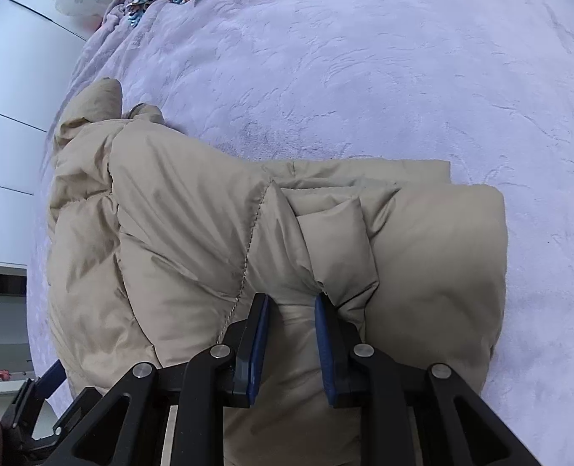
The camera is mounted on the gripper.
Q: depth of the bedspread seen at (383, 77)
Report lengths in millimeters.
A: Roughly 169 millimeters.
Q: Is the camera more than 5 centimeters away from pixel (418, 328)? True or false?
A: True.
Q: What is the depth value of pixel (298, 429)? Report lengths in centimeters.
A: Roughly 9.3 centimeters.
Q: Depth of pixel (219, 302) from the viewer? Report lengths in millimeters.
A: Roughly 123 millimeters.
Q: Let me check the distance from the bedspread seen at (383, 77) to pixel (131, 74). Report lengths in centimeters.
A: Roughly 50.3 centimeters.
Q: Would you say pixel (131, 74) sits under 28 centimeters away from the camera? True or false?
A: False.
